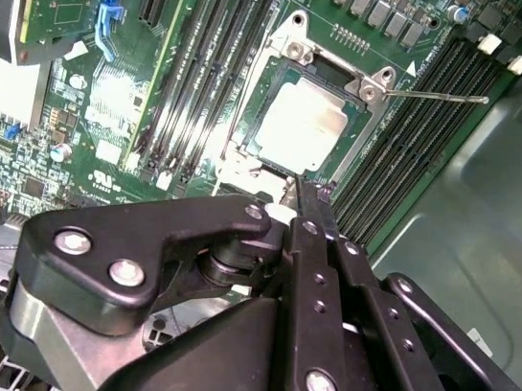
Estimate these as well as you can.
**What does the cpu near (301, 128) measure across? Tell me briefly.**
About 1.7 inches, judging by the image.

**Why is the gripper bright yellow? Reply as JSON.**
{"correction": "The gripper is black, not bright yellow."}

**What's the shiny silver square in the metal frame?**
It's a CPU sitting in its socket.

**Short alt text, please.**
Robot gripper over a computer motherboard

